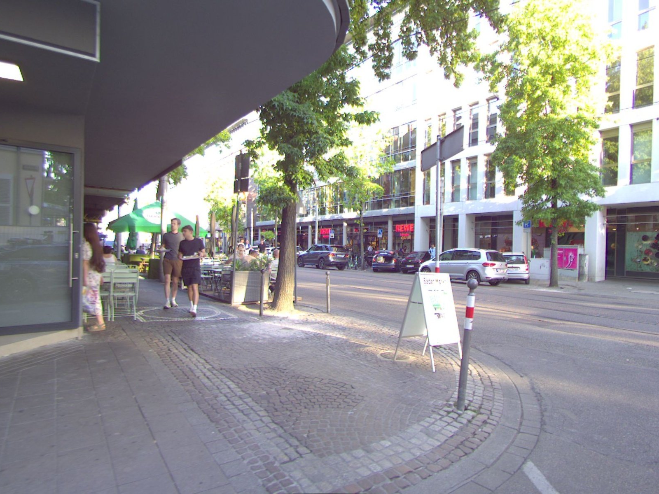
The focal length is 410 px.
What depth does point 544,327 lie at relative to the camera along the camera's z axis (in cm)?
771

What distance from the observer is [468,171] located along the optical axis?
27.8 meters

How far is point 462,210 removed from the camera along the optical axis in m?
27.5

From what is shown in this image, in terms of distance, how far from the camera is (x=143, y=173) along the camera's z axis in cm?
1331

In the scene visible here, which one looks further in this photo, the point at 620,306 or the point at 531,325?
the point at 620,306

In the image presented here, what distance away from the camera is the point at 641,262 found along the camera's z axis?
22.2m

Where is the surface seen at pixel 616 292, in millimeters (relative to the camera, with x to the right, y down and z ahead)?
(11014, 1675, 15577)

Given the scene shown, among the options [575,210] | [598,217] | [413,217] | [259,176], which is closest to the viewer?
[575,210]

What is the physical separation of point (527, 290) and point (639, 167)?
10982mm

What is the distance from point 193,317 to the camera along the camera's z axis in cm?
763

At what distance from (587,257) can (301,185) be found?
18.6 metres

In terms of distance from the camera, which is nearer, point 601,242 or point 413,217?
point 601,242

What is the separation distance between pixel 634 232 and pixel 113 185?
86.1 feet

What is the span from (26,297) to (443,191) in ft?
88.0

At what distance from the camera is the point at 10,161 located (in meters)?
5.09

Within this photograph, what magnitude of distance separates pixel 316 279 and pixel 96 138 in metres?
10.2

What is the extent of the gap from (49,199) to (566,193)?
18825 mm

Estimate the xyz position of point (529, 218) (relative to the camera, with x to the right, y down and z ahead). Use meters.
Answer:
(11.39, -1.58, 23.22)

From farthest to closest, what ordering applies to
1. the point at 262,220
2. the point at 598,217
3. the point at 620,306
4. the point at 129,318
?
the point at 262,220
the point at 598,217
the point at 620,306
the point at 129,318

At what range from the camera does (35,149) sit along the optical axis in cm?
523

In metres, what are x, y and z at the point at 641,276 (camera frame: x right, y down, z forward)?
(15.91, 1.47, 20.71)

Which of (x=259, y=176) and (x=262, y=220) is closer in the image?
(x=259, y=176)

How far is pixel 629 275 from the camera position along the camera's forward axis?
2199cm
